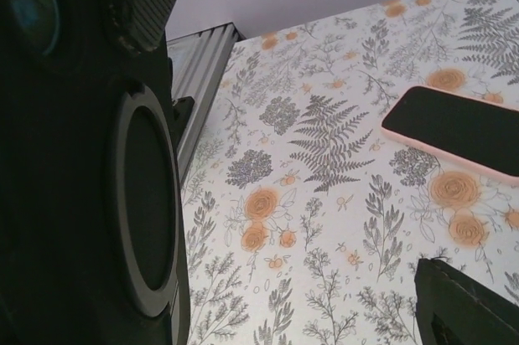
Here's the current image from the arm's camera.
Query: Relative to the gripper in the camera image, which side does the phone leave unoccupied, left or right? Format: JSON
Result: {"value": "left"}
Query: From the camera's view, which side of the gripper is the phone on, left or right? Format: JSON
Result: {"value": "right"}
